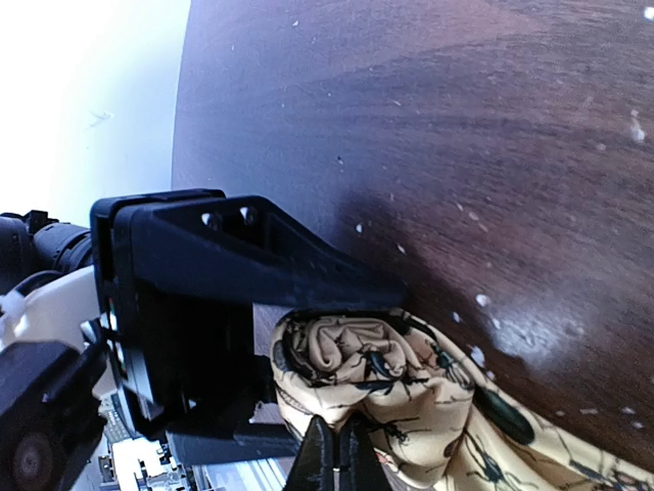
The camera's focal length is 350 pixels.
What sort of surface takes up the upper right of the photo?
A dark brown wood-grain tabletop
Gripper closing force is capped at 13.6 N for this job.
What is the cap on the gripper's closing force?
The closing force is capped at 13.6 N.
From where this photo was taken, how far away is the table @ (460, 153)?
About 8.5 cm
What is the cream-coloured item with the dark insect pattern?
A rolled-up piece of fabric
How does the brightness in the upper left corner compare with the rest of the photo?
The upper left corner is much brighter, almost washed out to white.
